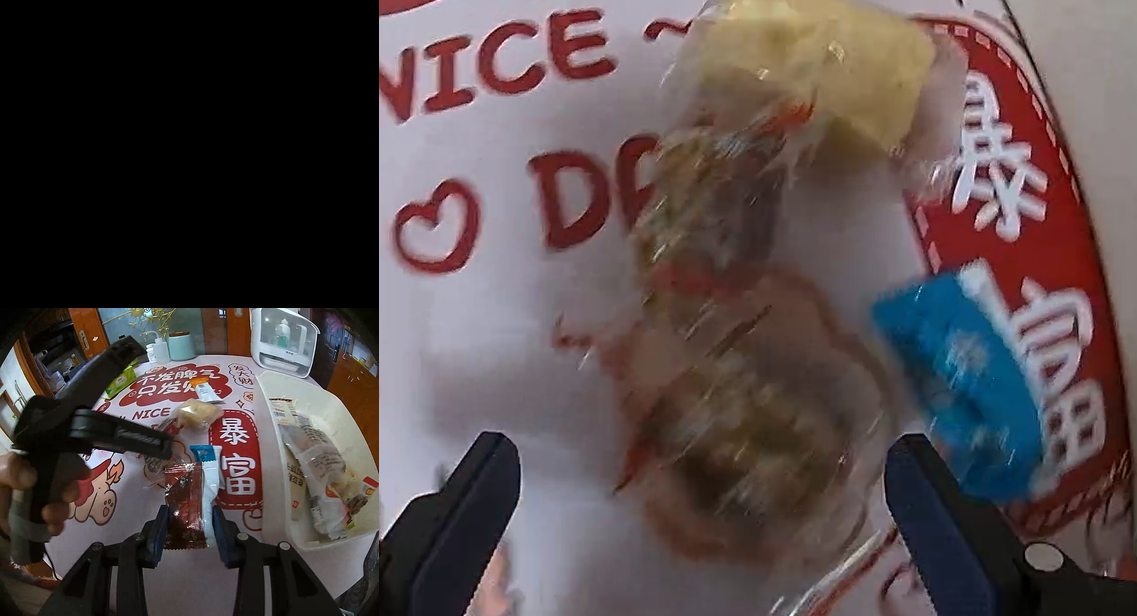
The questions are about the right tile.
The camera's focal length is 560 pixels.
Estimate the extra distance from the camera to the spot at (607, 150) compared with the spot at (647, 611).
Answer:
Approximately 2.3 cm.
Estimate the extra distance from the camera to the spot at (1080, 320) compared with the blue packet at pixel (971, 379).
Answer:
Approximately 4.4 cm.
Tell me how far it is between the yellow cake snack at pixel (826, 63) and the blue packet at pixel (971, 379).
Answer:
It's about 10.2 cm.
